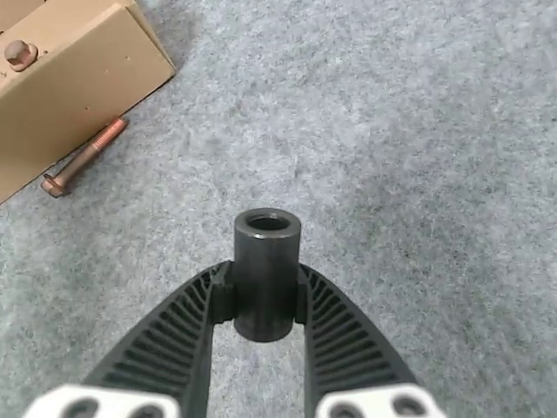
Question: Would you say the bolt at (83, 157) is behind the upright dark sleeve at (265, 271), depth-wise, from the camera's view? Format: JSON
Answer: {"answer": true}

